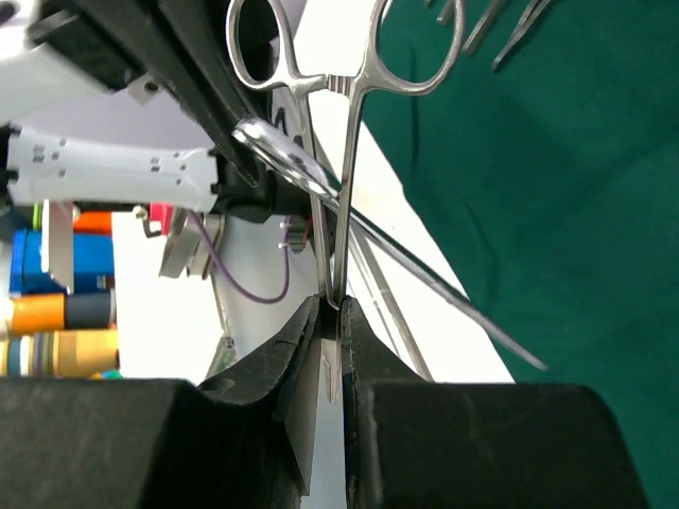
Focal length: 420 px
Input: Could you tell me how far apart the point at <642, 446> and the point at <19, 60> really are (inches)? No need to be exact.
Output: Roughly 18 in in a straight line.
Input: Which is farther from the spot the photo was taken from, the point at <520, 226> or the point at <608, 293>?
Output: The point at <520, 226>, it's more distant.
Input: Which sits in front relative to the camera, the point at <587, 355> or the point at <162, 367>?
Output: The nearer one is the point at <587, 355>.
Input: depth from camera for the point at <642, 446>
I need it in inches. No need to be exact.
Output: Its depth is about 10 in.
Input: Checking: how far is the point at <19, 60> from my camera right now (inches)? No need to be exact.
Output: Around 10 in.
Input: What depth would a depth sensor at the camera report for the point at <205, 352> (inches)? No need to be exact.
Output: Approximately 46 in.
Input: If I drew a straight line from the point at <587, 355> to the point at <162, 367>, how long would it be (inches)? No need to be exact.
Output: I get 67 in.
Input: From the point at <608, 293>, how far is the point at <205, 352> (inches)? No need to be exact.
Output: Estimated: 43 in.
